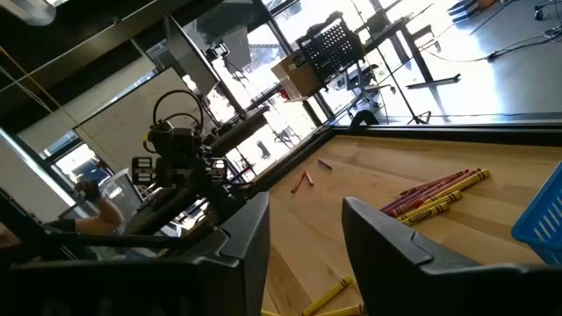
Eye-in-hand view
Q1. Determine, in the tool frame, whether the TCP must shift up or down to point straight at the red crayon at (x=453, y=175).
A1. Down

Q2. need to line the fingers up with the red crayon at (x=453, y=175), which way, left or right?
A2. Right

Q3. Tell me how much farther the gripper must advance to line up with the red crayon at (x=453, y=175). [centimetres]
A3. Roughly 24.6 centimetres

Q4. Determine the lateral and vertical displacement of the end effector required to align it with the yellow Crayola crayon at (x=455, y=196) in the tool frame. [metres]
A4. Right: 0.192 metres, down: 0.106 metres

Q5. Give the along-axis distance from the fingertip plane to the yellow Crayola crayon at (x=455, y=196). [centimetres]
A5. Roughly 20.9 centimetres

